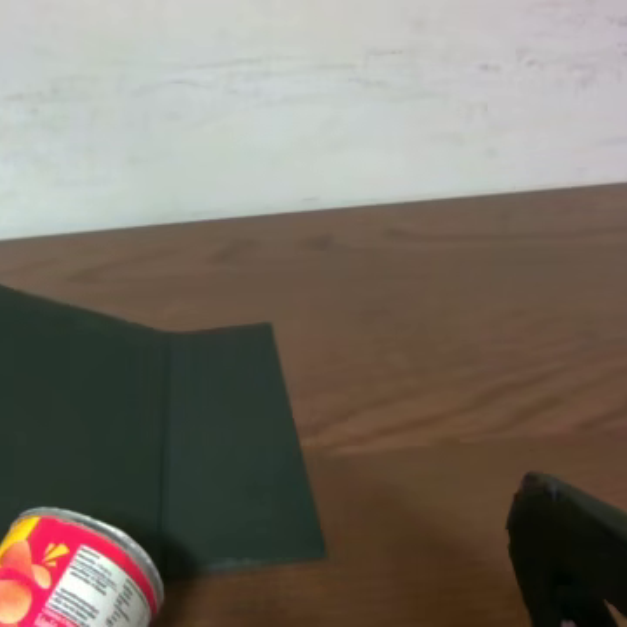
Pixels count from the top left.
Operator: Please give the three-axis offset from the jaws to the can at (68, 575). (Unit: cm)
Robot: 6 cm to the left, 9 cm down, 6 cm forward
